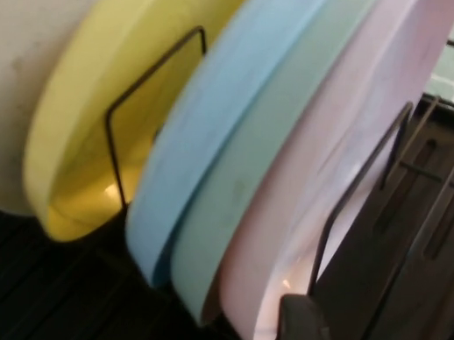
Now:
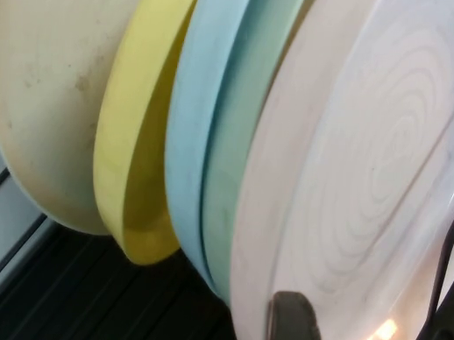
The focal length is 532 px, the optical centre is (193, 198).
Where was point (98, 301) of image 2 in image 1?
out of view
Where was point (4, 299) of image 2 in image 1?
out of view
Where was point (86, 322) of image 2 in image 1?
out of view
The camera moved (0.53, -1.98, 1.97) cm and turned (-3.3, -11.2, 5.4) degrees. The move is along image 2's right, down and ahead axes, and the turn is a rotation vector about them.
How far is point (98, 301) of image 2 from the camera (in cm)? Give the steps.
Same point in image 1: out of view, so can't triangulate
Depth by eye ~ 33.3 cm
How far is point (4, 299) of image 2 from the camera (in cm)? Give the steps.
Same point in image 1: out of view, so can't triangulate
Depth by eye ~ 35.4 cm
